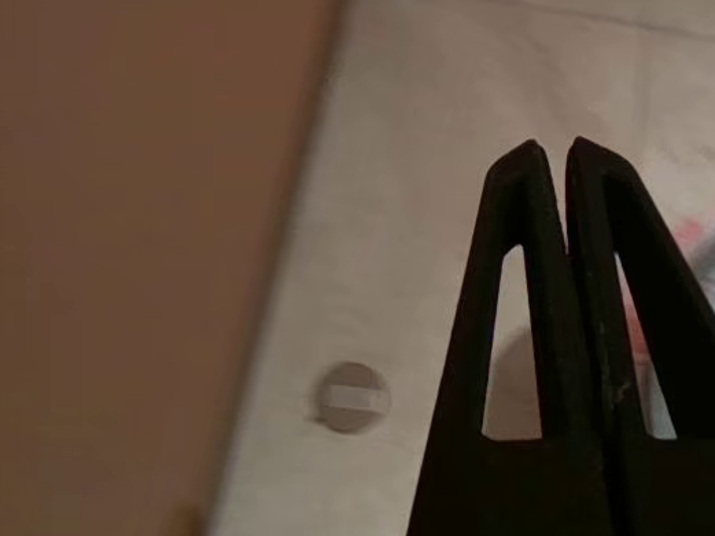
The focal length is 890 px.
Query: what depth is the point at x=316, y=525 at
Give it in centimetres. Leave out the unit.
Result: 70.5
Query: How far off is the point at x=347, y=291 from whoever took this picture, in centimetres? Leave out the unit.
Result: 78.3
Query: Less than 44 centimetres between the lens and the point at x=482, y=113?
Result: No.
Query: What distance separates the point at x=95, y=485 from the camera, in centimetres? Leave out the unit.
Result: 47.7
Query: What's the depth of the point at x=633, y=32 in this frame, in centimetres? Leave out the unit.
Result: 89.7
